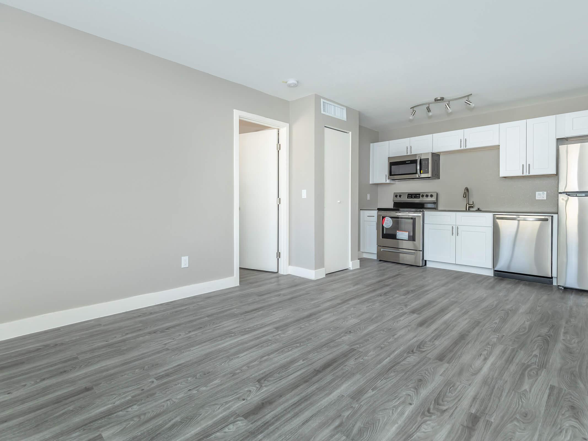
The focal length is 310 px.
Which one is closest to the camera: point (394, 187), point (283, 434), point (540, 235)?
point (283, 434)

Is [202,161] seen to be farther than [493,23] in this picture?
Yes

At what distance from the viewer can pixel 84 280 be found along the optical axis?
277 cm

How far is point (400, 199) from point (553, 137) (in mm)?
2440

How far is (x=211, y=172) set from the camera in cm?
361

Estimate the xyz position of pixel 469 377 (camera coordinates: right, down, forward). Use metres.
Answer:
(1.04, 0.93, 1.82)

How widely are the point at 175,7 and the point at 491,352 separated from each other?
3.37m

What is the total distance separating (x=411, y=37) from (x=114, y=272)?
134 inches

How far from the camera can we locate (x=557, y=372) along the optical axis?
186 cm

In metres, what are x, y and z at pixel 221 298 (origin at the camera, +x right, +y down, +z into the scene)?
(-0.78, 0.84, 3.40)

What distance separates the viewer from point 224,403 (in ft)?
5.29

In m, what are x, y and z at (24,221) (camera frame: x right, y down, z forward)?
(-2.07, 0.01, 2.48)

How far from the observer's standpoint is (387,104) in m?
4.51

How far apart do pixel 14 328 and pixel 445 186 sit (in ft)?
19.0

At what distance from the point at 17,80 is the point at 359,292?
3.61 m

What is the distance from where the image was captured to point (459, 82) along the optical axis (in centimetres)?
369

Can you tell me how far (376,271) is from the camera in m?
4.69

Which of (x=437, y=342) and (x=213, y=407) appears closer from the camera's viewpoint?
(x=213, y=407)

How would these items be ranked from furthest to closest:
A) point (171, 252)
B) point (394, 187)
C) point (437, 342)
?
point (394, 187) > point (171, 252) > point (437, 342)

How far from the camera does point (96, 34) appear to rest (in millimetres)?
2793

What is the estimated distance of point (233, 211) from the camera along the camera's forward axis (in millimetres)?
3830

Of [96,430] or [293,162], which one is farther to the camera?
[293,162]

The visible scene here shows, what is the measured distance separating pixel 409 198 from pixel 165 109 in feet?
14.3
